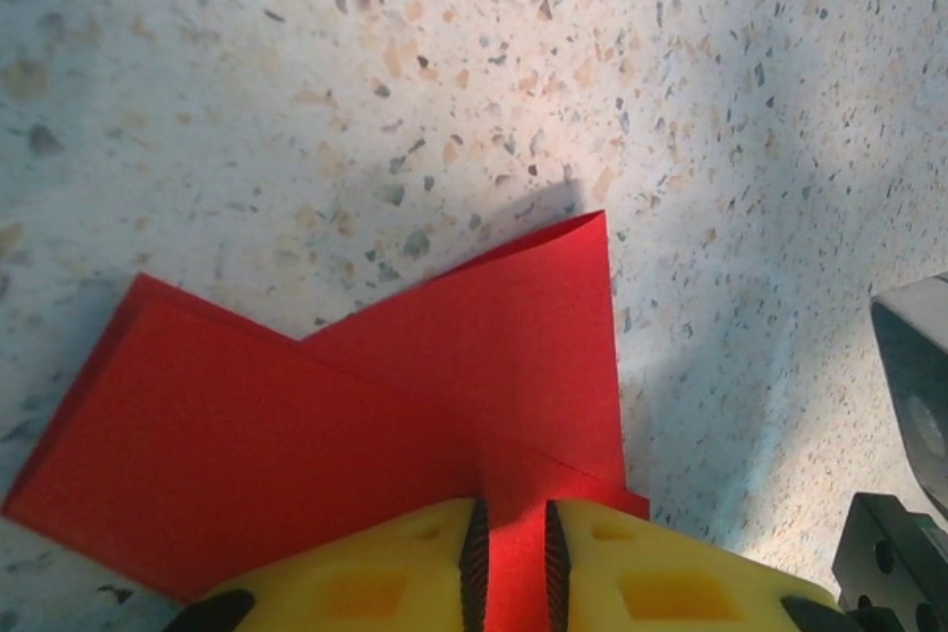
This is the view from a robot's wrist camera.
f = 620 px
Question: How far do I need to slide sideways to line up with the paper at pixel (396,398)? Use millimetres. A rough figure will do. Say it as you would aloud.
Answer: fifteen millimetres left

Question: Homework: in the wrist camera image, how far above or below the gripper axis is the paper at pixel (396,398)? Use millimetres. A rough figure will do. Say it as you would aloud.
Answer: twenty-eight millimetres up

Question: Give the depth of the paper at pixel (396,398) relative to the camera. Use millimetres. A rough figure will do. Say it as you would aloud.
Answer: seventy-six millimetres

